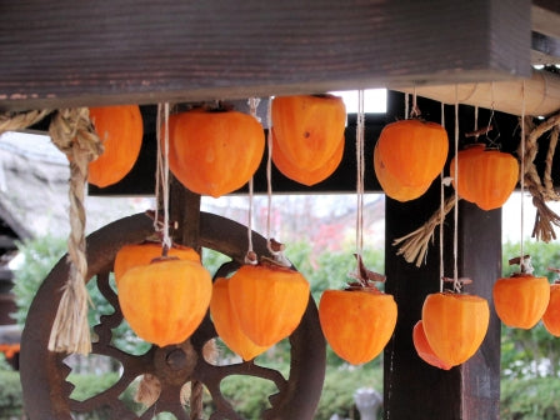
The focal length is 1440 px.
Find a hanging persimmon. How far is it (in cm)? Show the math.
Pixel: (214, 149)
Endpoints: (170, 150), (263, 149)
Size in the image = √((263 − 170)² + (150 − 149)²) = 93 px
Actual size ≈ 7.8 cm
Depth = focal length × actual size / size in the image = 1440 × 7.8 / 93 = 120.8 cm
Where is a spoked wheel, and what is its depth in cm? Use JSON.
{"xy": [170, 379], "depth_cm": 154.2}
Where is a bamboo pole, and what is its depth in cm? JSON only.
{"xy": [548, 95], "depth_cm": 160.8}
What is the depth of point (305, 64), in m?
1.07
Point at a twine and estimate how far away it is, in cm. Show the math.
Pixel: (75, 288)
Endpoints: (73, 353), (78, 108)
Size in the image = √((78 − 73)² + (353 − 108)²) = 245 px
Actual size ≈ 19.7 cm
Depth = focal length × actual size / size in the image = 1440 × 19.7 / 245 = 115.8 cm
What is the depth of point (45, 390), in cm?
149.1
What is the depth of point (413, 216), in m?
1.66
